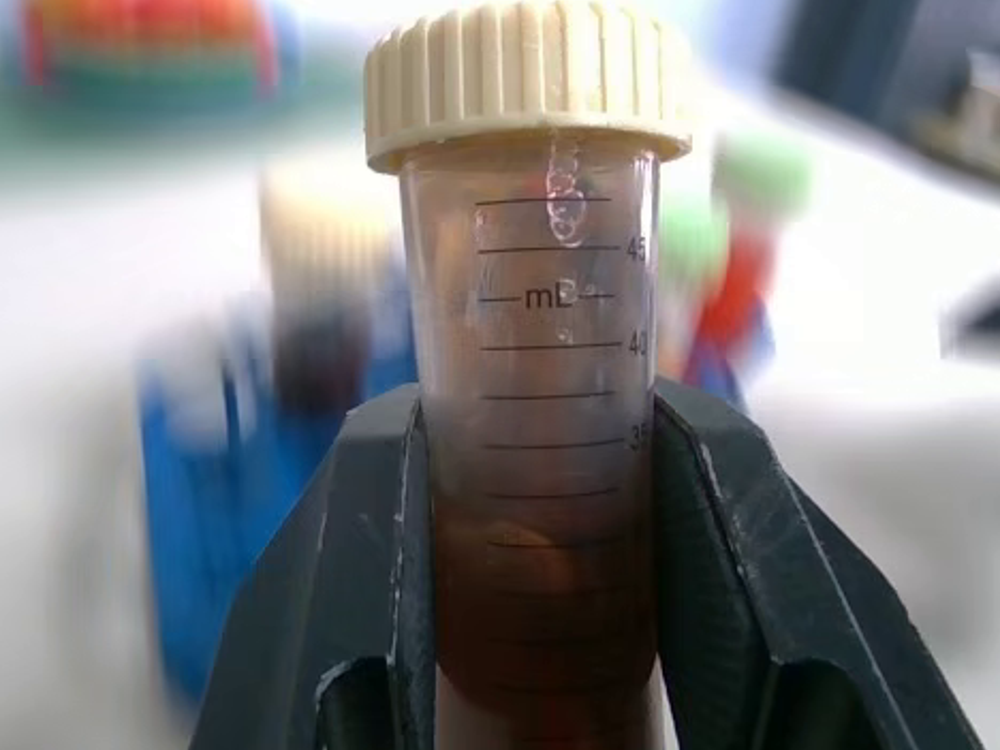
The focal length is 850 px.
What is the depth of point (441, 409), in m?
0.084
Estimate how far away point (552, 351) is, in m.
0.078
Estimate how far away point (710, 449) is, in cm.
7.6
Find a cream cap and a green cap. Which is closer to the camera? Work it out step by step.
Cream cap: at (530, 63), depth ≈ 7.3 cm
Green cap: at (763, 174), depth ≈ 28.0 cm
Comparison: 7.3 < 28.0
Closer: cream cap
